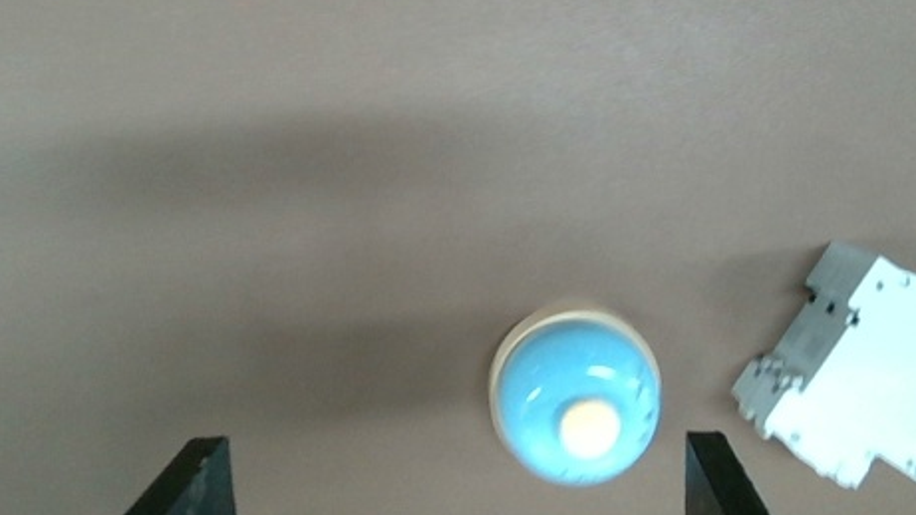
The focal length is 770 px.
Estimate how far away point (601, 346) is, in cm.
27.1
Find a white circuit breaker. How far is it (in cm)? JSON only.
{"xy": [865, 370], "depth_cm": 27.1}
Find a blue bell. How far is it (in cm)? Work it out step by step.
Position in the image: (579, 398)
Endpoints: (562, 311), (591, 483)
Size in the image = sqrt((591 - 562)^2 + (483 - 311)^2) = 174 px
Actual size ≈ 6.1 cm
Distance from the camera = focal length * actual size / size in the image = 770 * 6.1 / 174 = 27.0 cm
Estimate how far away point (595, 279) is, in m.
0.298
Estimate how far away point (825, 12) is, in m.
0.295
